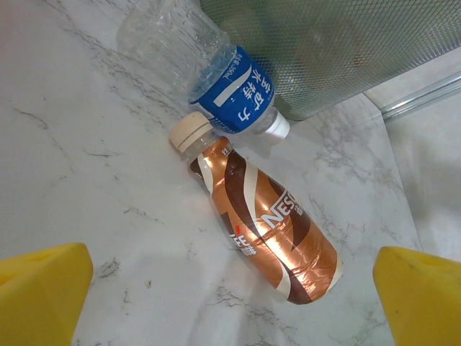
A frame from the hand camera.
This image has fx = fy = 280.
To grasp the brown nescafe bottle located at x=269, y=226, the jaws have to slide right.
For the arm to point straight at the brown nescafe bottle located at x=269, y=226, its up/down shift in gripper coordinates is 5.7 centimeters down.
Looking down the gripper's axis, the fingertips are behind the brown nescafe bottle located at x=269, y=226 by 8.4 centimeters.
